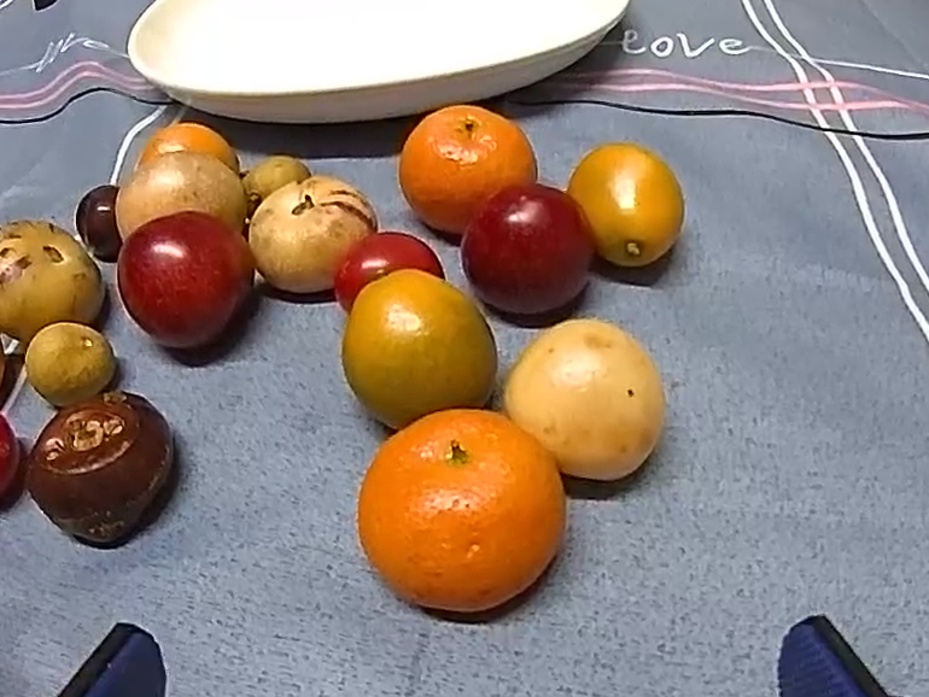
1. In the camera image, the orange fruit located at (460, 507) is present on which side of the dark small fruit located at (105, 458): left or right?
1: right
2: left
1
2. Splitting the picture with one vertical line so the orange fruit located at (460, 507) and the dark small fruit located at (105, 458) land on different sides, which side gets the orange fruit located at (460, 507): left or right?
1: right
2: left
1
